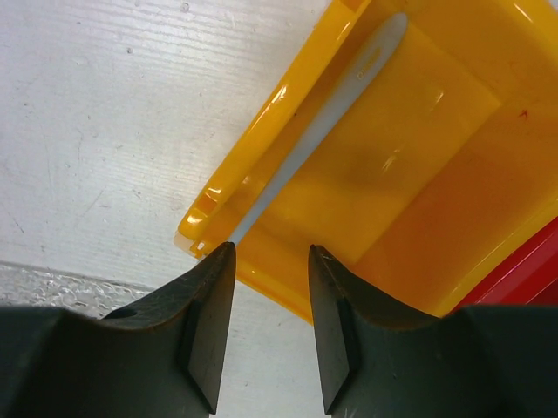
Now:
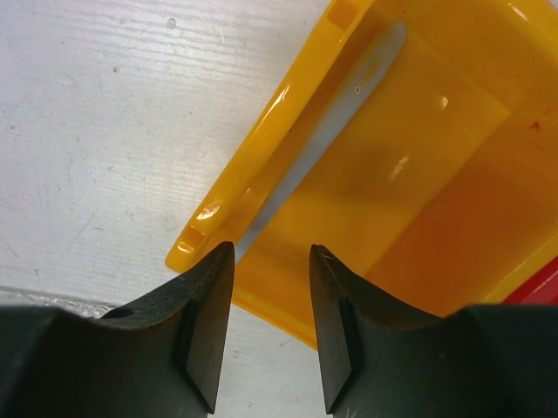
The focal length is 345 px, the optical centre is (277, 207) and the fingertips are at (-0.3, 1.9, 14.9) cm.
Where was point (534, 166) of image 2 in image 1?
[521, 151]
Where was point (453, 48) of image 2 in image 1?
[450, 38]
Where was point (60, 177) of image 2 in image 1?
[70, 154]
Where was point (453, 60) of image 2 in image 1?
[450, 51]
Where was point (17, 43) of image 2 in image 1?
[34, 22]
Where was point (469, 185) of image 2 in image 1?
[461, 171]
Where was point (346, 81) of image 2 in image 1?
[350, 67]
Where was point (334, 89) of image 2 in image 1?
[338, 75]
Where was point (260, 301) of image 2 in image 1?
[262, 276]
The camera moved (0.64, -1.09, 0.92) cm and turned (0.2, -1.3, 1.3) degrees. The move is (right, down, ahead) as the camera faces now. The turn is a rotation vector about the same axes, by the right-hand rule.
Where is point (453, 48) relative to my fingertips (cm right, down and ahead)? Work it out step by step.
In image 1: (450, 38)
Lens distortion: too large to triangulate
Depth by eye ≈ 15.1 cm
Right of the camera ≈ 7.9 cm
Down from the camera ≈ -7.1 cm
Offset = (right, down, depth) - fingertips = (7.9, -7.1, 15.1) - (-0.3, 1.9, 14.9) = (8.2, -9.0, 0.2) cm
If I closed now, would that point be between the fingertips? no
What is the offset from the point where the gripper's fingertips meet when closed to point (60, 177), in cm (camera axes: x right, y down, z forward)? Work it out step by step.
In image 1: (70, 154)
Lens distortion: small
Corrected for the turn = (70, 154) rotated by (-0.2, 1.3, -1.3) degrees = (79, 160)
Shift in x = 79 - 60 = 19 px
Pixels from centre = 79 - 277 = -198 px
Depth = (focal length · move right - pixels from centre · move ahead) / shift = (345 · 0.64 - (-198) · 0.92) / 19 = (220.8 - (-182.16)) / 19 = 402.96 / 19 = 21.2 cm
Right of the camera ≈ -13.5 cm
Down from the camera ≈ -1.9 cm
Offset = (right, down, depth) - fingertips = (-13.5, -1.9, 21.2) - (-0.3, 1.9, 14.9) = (-13.2, -3.8, 6.3) cm
If I closed now, would that point be between the fingertips? no
